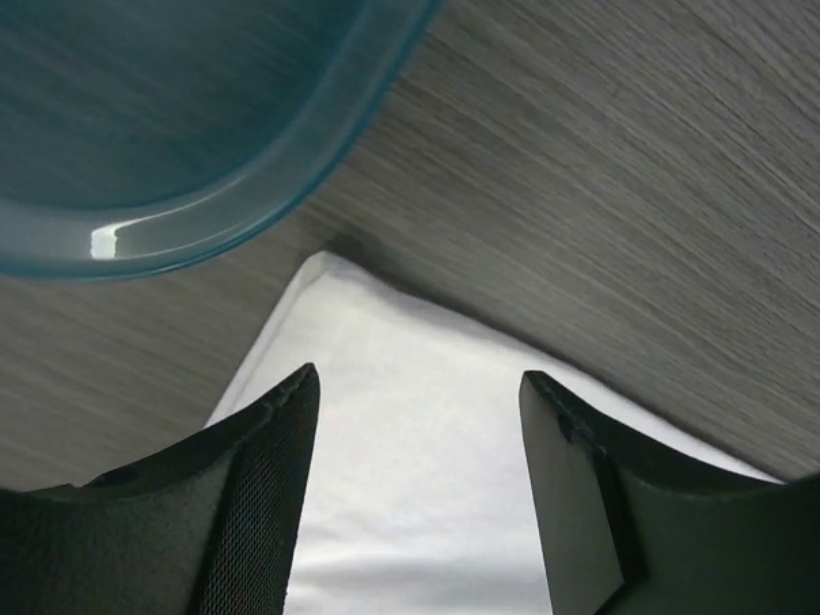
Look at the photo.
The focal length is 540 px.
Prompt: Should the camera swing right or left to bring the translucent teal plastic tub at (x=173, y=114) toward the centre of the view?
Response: left

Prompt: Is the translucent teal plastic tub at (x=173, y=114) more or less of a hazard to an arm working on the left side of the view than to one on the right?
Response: more

